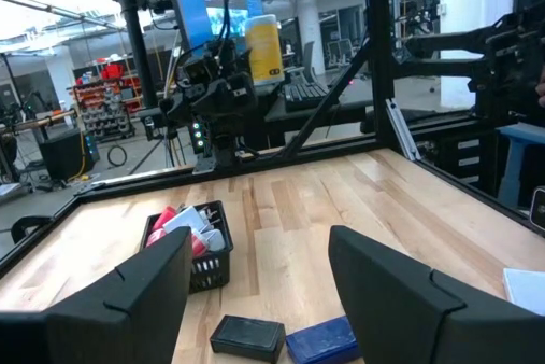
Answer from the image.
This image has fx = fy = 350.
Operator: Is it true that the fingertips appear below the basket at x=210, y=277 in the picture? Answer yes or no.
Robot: no
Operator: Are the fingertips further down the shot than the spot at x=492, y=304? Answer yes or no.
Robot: no
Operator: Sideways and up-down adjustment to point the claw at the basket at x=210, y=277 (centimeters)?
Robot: left: 3.5 centimetres / down: 18.5 centimetres
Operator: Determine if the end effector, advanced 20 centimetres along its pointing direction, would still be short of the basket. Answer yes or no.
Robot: yes
